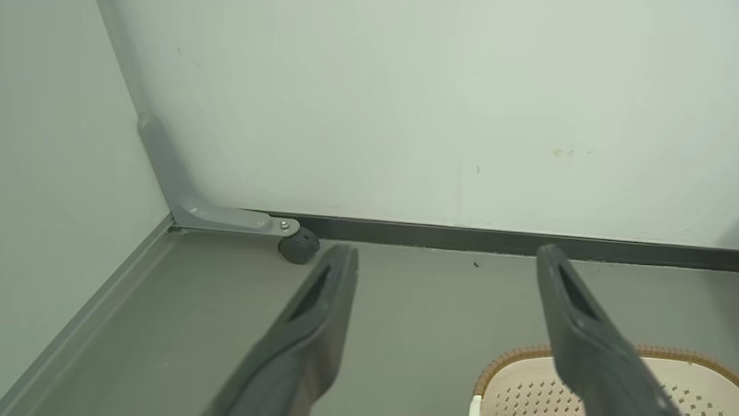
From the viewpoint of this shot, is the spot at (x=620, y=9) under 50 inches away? yes
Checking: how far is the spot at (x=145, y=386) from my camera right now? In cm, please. 60.7 centimetres
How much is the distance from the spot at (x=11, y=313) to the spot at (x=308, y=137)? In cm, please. 42.0 centimetres
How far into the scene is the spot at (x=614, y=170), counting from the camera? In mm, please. 643 millimetres
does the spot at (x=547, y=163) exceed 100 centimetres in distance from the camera no
